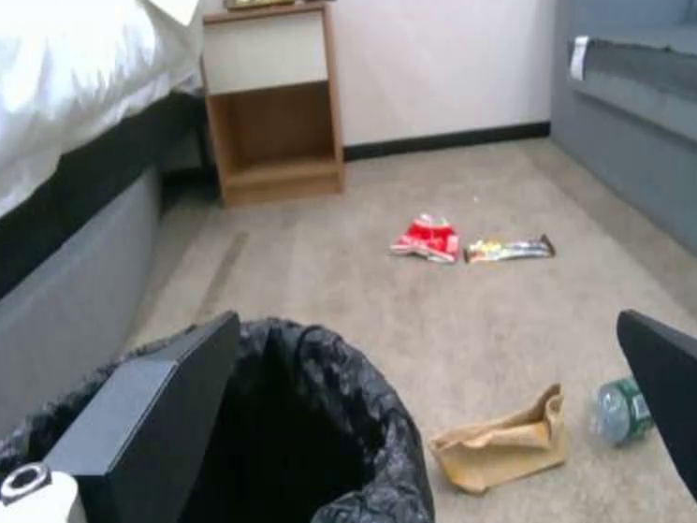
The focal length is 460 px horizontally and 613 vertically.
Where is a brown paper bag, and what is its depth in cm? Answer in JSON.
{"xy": [483, 456], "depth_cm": 58.2}
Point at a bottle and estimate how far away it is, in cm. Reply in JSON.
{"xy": [623, 412], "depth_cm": 59.4}
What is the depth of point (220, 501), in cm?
38.4
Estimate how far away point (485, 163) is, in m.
1.650
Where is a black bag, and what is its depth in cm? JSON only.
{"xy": [324, 472], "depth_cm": 36.5}
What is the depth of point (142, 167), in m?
1.146
